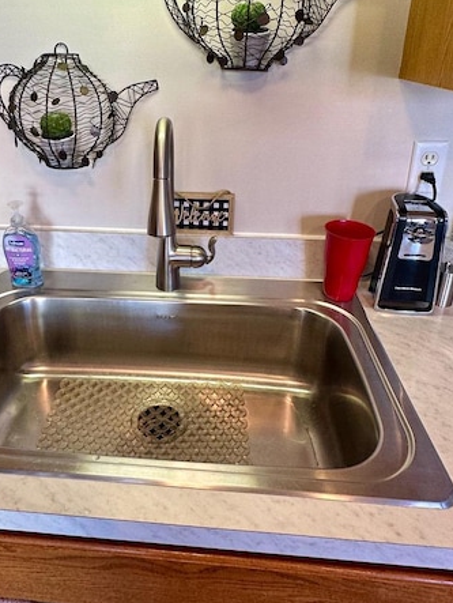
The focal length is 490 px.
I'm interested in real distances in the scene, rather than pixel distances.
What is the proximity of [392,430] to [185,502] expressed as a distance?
13.6 inches

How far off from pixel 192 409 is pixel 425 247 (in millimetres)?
595

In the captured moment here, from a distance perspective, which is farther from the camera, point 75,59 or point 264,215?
point 264,215

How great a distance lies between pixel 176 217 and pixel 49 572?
0.70 meters

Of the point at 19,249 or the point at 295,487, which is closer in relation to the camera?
the point at 295,487

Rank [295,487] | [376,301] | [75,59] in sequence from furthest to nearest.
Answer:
[376,301]
[75,59]
[295,487]

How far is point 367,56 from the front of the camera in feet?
3.23

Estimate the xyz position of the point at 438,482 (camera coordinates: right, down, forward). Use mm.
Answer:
(279, 232, 745)

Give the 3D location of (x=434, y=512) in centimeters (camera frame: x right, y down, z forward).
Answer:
(26, 26, 71)

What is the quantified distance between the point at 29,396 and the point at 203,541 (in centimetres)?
61

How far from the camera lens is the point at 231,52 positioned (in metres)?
0.95

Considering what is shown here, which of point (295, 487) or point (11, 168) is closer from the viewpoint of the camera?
point (295, 487)

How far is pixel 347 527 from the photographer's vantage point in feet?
2.25

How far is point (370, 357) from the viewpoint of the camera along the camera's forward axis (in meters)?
1.00

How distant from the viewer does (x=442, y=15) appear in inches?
32.3

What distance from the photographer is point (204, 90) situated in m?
1.01

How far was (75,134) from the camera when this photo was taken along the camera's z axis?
103 centimetres

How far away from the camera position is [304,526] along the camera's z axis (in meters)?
0.68

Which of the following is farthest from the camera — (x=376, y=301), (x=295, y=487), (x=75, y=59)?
(x=376, y=301)

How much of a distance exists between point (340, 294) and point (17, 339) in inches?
29.4

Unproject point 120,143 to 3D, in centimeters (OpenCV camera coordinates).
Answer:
(-25, -37, 107)

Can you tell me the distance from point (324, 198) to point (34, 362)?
2.58 feet

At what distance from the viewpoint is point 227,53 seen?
956 mm
